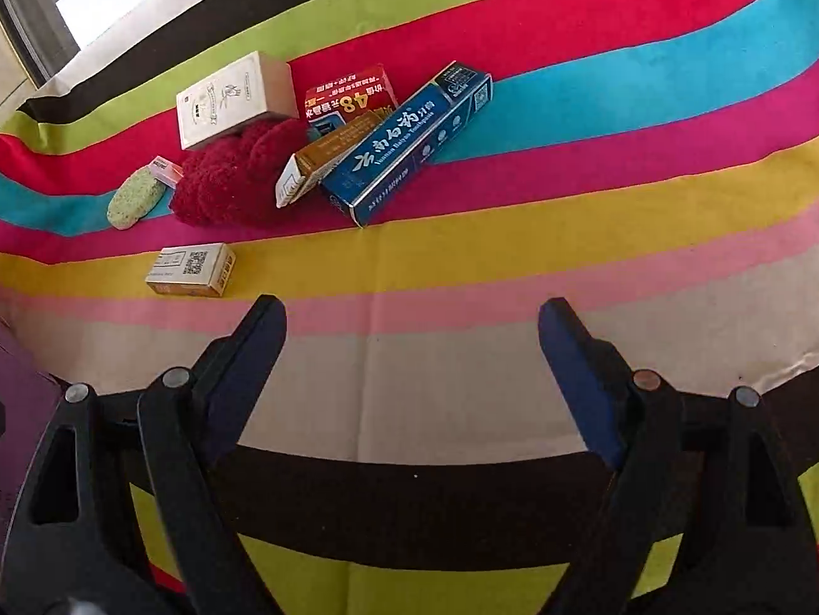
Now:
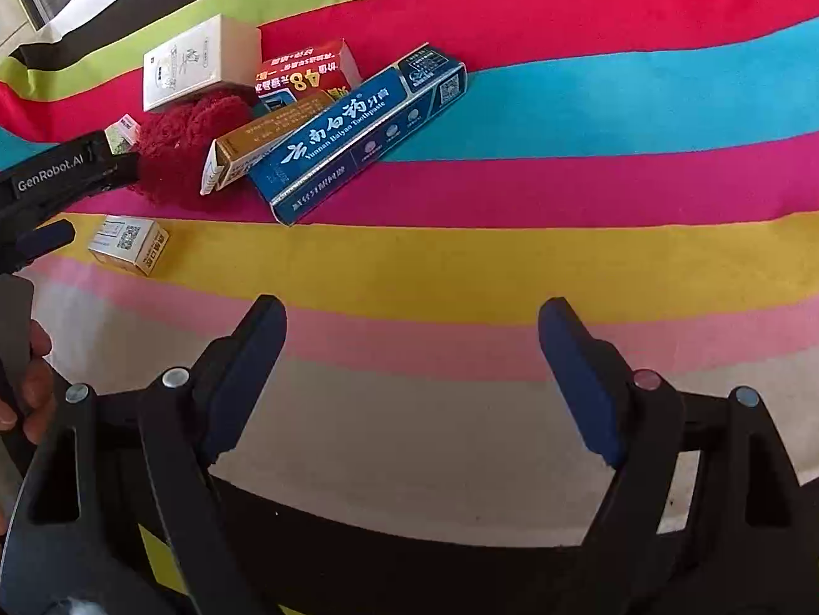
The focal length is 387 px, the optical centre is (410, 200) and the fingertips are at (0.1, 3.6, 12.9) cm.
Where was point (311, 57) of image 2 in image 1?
[357, 81]
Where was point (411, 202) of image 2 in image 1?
[470, 190]
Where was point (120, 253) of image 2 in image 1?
[188, 278]
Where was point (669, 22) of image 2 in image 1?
[651, 18]
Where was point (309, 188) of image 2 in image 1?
[381, 190]
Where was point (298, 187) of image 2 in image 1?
[372, 189]
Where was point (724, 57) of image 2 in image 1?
[699, 40]
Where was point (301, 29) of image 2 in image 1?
[330, 60]
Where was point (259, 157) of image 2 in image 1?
[330, 169]
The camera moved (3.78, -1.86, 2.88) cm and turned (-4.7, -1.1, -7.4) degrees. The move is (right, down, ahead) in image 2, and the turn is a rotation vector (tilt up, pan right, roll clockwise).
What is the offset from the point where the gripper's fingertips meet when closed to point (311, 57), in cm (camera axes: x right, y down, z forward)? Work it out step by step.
In image 1: (357, 81)
Lens distortion: too large to triangulate
Depth ≈ 20.8 cm
Right of the camera ≈ -5.7 cm
Down from the camera ≈ -8.3 cm
From the fingertips = (right, down, depth) - fingertips = (-5.7, -8.3, 20.8) - (0.1, 3.6, 12.9) = (-5.8, -11.9, 7.9) cm
Between the fingers? no
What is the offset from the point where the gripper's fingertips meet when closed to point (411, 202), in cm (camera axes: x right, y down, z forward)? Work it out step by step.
In image 1: (470, 190)
Lens distortion: small
Corrected for the turn = (470, 190) rotated by (4.7, 1.1, 7.4) degrees = (481, 166)
Parallax in x = 481 - 411 = 70 px
Pixels from centre = 481 - 410 = 71 px
Depth = (focal length * move right - pixels from centre * move ahead) / parallax = (387 * 3.78 - 71 * 2.88) / 70 = (1462.86 - 204.48) / 70 = 1258.38 / 70 = 18.0 cm
Right of the camera = (x - centre x) * depth / focal length = (411 - 410) * 18.0 / 387 = 0.0 cm
Down from the camera = (y - centre y) * depth / focal length = (202 - 200) * 18.0 / 387 = 0.1 cm
From the fingertips = (right, down, depth) - fingertips = (0.0, 0.1, 18.0) - (0.1, 3.6, 12.9) = (-0.1, -3.5, 5.1) cm
Between the fingers? no
